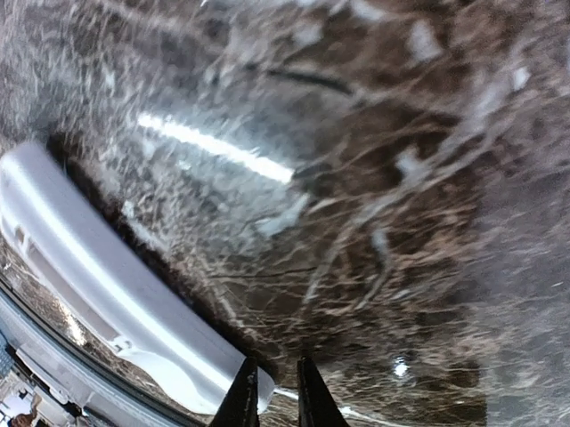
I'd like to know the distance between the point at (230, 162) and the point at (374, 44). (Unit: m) 0.039 m
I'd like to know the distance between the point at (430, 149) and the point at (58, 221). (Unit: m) 0.101 m
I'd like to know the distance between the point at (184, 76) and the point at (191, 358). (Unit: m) 0.082 m
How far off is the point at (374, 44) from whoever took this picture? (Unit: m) 0.045 m
